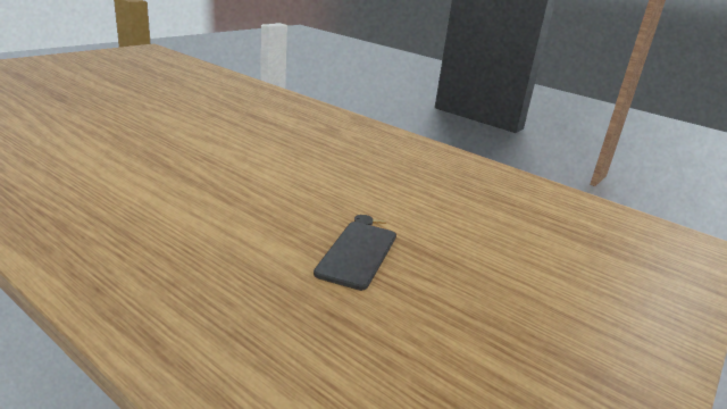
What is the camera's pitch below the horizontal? Roughly 27 deg
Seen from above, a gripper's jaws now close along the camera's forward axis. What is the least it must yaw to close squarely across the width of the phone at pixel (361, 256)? Roughly 72 deg
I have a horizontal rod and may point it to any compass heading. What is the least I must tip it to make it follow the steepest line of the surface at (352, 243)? Roughly 0 deg
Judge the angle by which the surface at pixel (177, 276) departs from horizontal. Roughly 0 deg
